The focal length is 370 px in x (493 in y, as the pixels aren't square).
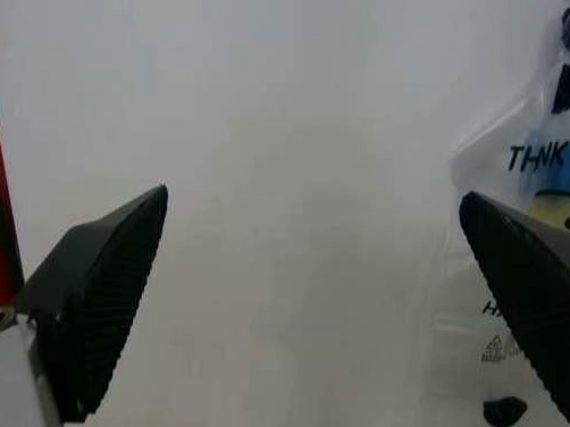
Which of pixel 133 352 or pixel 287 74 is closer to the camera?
pixel 287 74

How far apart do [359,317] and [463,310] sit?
0.15m

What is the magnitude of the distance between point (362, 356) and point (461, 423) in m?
0.18

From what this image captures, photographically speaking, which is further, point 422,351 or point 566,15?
point 422,351

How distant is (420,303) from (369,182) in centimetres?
16.0

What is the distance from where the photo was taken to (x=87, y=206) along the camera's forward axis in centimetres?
56.5

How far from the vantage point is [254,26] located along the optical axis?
1.569 feet

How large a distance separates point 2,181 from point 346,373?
599mm

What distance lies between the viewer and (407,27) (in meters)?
0.46

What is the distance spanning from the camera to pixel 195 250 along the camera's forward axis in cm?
56.4

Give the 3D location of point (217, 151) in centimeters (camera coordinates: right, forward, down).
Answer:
(-9.6, 52.4, -6.6)

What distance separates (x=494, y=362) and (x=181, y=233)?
1.617 feet

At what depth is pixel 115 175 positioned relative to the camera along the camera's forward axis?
0.55 m

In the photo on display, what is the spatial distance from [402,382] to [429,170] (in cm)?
25.4

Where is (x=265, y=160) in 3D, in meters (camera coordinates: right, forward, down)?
(-0.028, 0.520, -0.056)

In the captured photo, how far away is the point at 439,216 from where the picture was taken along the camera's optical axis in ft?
1.69

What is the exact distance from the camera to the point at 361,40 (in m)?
0.47

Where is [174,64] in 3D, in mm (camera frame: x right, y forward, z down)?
(-152, 501, -154)

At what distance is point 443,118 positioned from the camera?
0.48 meters

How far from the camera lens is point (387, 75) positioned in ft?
1.56
